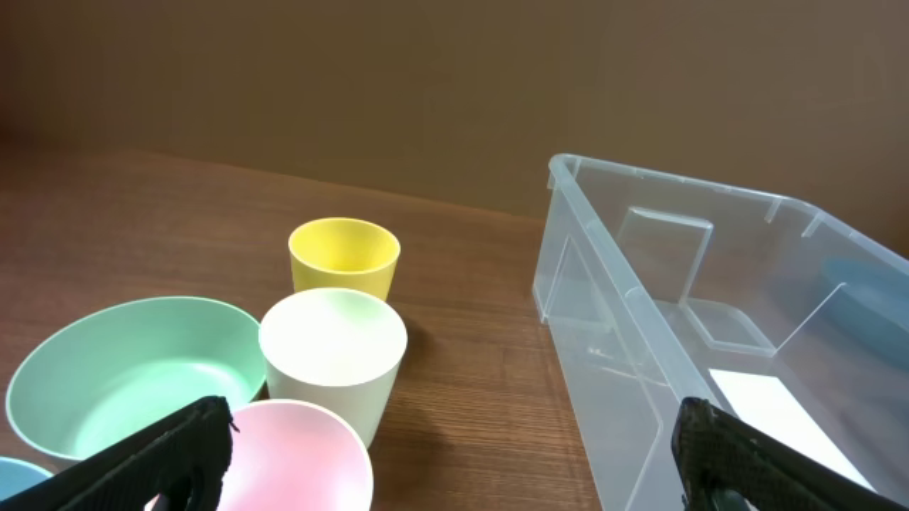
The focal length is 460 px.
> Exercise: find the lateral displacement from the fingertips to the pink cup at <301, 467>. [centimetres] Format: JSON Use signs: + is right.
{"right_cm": -7.0}
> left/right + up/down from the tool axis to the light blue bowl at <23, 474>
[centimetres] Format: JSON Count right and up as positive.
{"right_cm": -17.8, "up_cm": -9.2}
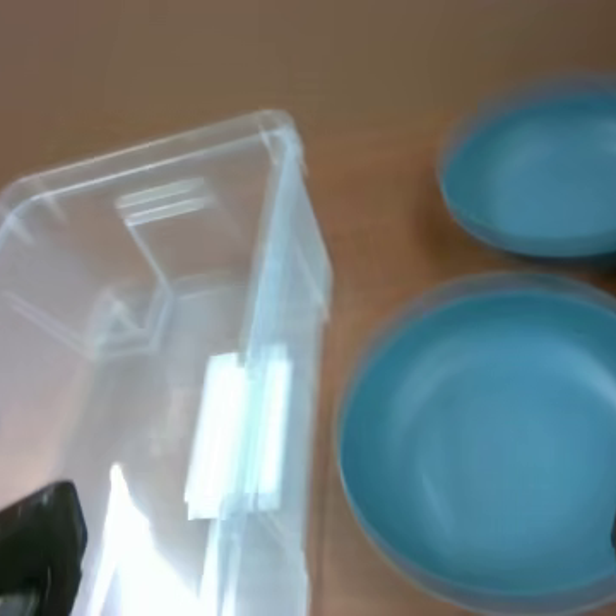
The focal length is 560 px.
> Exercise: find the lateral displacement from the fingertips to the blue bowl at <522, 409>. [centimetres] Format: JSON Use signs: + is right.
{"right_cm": 10.3}
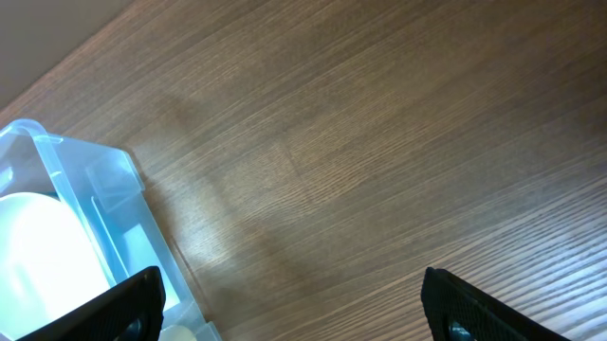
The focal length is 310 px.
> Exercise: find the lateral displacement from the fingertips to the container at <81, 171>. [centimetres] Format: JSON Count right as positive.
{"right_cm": -24.0}
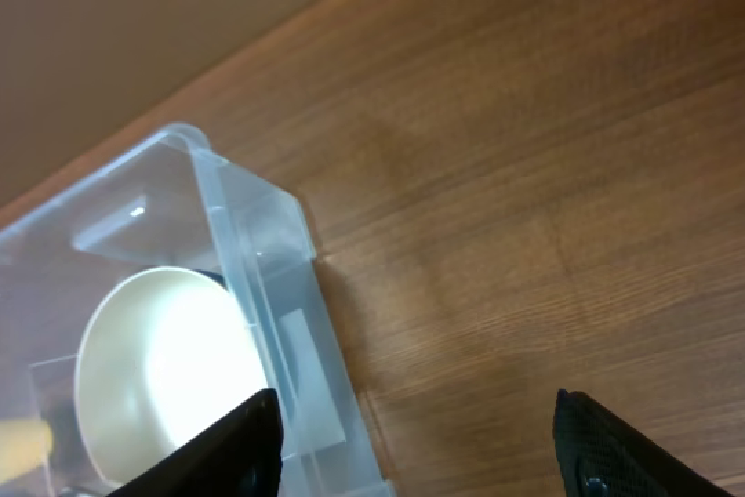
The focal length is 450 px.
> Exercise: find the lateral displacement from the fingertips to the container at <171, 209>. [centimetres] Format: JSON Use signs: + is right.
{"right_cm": -22.2}
